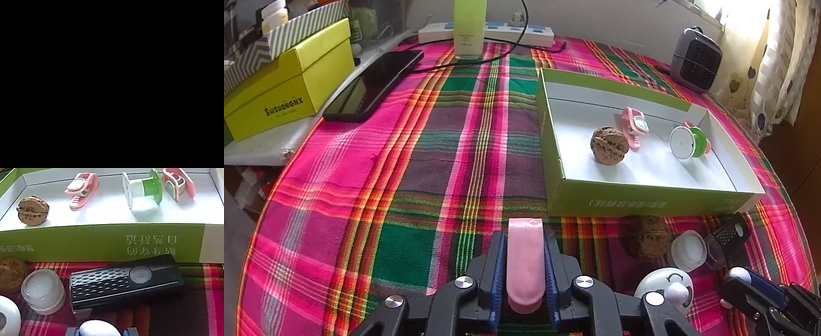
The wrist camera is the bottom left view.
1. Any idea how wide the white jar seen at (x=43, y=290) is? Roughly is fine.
0.03 m
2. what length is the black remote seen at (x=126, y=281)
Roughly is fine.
0.07 m
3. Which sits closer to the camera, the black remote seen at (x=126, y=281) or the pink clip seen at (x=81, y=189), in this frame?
the black remote
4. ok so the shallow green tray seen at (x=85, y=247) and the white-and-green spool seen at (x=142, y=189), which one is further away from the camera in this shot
the white-and-green spool
